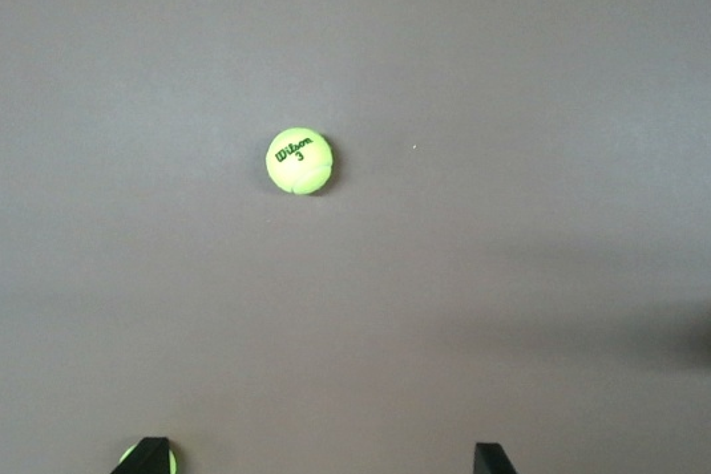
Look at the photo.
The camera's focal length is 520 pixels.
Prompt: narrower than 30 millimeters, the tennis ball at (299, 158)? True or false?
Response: False.

